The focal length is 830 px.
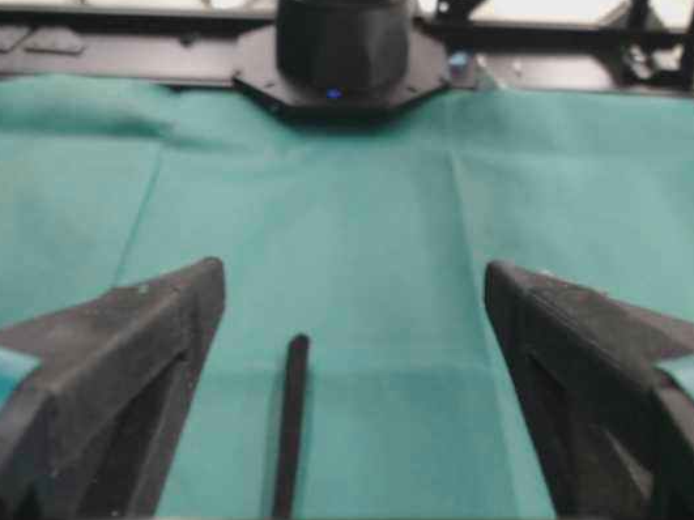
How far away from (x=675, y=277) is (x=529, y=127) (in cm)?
20.6

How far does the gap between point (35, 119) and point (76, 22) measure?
9.67 inches

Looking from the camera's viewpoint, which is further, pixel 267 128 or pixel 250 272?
pixel 267 128

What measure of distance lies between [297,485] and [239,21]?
0.588 meters

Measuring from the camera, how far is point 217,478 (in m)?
0.404

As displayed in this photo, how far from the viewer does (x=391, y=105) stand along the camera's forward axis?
68.7 cm

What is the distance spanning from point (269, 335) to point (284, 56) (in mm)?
320

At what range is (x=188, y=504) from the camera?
39.0 cm

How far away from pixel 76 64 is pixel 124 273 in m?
0.341

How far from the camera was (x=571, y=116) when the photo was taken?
0.716 metres

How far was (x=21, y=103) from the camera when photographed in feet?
2.184

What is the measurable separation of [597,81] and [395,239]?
13.12 inches

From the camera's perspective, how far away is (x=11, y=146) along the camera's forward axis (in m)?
0.630

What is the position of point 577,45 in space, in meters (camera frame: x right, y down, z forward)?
(0.237, -0.221, 0.853)

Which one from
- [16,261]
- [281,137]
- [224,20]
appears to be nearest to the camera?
[16,261]

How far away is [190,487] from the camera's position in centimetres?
39.9

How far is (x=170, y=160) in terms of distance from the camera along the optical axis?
2.083ft

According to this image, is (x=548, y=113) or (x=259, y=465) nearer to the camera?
(x=259, y=465)

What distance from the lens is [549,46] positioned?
84.9 cm

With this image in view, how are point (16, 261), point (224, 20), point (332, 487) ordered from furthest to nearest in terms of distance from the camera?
point (224, 20) > point (16, 261) > point (332, 487)

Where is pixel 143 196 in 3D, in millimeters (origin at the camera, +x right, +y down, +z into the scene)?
(-145, -45, 588)

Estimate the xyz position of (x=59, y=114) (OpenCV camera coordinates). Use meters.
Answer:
(-0.230, -0.117, 0.659)

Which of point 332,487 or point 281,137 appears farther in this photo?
point 281,137
